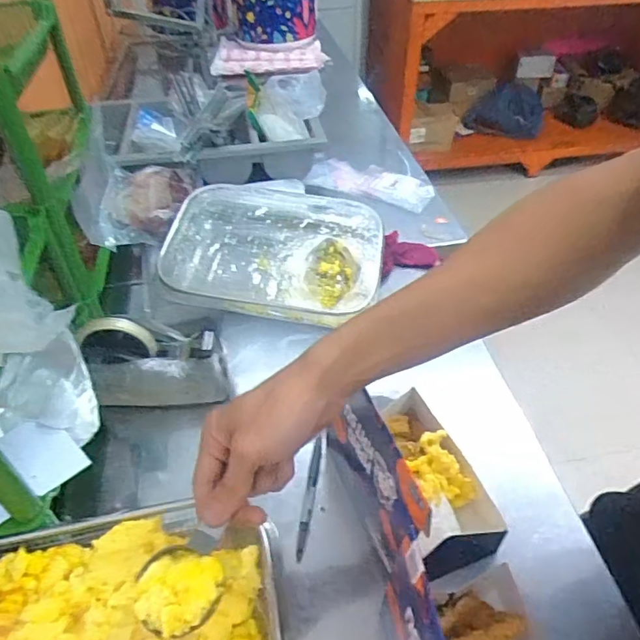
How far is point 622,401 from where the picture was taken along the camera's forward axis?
0.578 metres

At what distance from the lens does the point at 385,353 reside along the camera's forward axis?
1.191 feet

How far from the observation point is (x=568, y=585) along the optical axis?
0.480m

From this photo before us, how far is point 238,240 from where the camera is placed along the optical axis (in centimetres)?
75.4

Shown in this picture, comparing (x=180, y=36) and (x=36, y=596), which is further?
(x=180, y=36)

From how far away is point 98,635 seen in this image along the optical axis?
1.361 ft

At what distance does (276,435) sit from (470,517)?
0.263 m

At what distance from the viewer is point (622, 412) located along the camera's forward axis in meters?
0.577

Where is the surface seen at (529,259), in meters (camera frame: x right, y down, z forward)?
(0.138, -0.040, 0.342)

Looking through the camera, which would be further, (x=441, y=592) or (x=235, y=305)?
(x=235, y=305)

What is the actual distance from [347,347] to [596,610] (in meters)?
0.347

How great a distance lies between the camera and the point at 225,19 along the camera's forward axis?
1.775 metres

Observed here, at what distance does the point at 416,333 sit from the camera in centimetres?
36.0

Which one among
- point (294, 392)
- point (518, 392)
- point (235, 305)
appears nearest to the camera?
point (294, 392)

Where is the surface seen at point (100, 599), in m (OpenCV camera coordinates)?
(-0.184, 0.233, 0.433)

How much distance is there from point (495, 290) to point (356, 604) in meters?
0.541

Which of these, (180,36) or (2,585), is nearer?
(2,585)

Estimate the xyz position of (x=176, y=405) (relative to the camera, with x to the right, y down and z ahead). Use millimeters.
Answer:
(-178, 106, 643)

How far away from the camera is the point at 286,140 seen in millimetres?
970

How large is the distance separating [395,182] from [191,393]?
1.936 ft

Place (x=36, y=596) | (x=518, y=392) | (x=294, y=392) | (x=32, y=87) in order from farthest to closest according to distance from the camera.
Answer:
(x=32, y=87) > (x=518, y=392) > (x=36, y=596) > (x=294, y=392)

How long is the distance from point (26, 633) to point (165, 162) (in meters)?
0.746

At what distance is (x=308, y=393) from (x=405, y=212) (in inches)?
26.16
